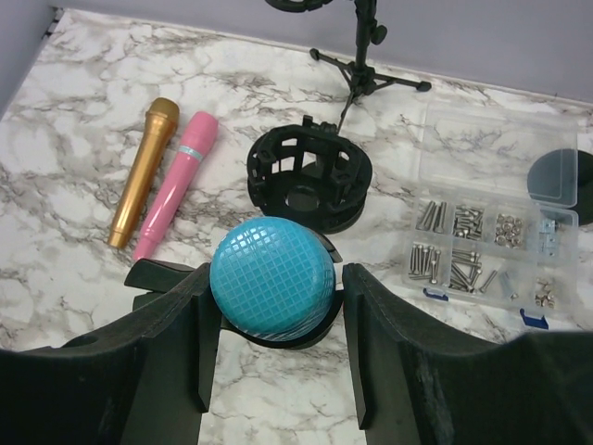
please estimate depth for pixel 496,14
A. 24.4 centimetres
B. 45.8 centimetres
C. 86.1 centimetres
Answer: B. 45.8 centimetres
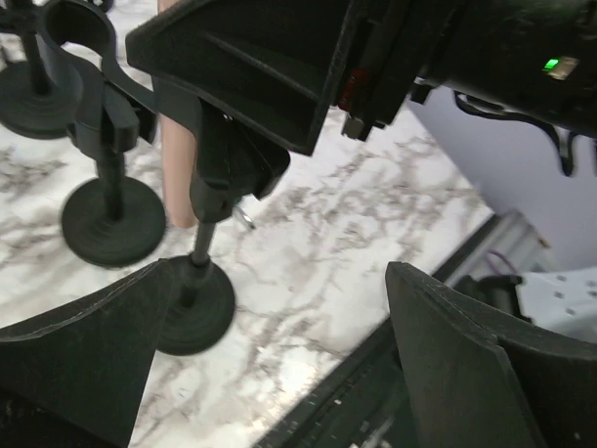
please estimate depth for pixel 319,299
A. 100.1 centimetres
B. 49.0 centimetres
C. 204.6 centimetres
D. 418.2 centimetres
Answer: B. 49.0 centimetres
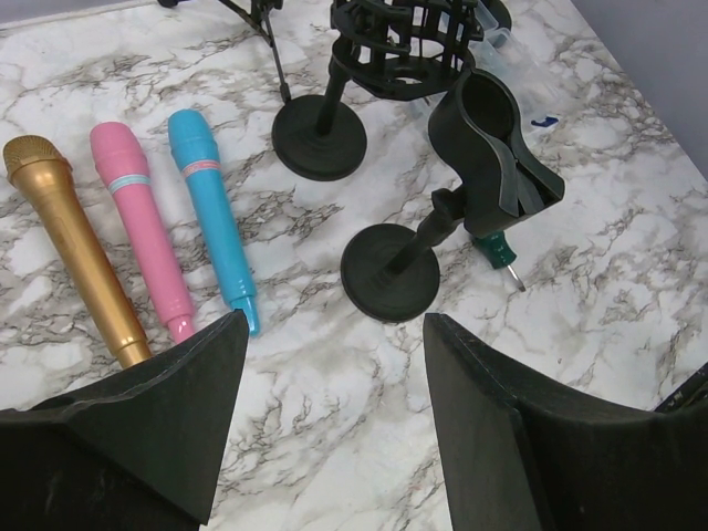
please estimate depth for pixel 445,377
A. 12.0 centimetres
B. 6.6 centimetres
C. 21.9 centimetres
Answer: A. 12.0 centimetres
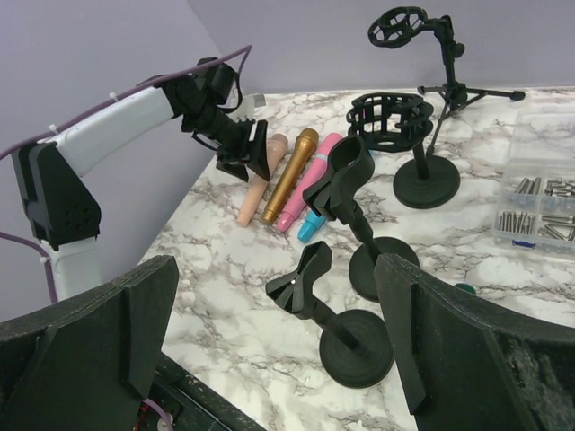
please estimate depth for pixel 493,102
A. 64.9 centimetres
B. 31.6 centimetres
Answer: A. 64.9 centimetres
